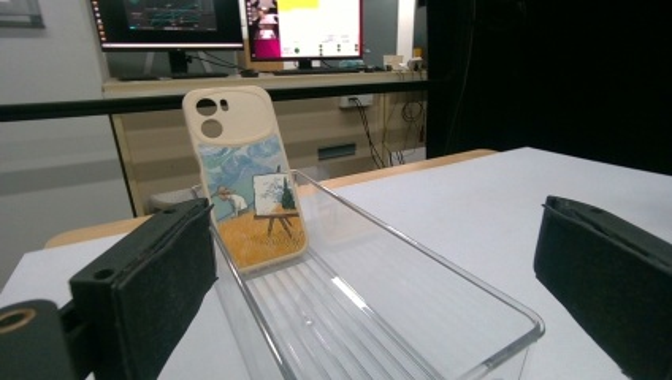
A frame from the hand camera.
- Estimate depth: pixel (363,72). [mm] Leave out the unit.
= 1737
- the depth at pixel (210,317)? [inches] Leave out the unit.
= 10.0
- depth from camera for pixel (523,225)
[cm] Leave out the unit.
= 37.8
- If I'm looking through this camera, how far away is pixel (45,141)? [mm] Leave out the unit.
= 1122
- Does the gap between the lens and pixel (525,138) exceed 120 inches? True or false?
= false
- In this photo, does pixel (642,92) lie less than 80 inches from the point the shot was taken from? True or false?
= true
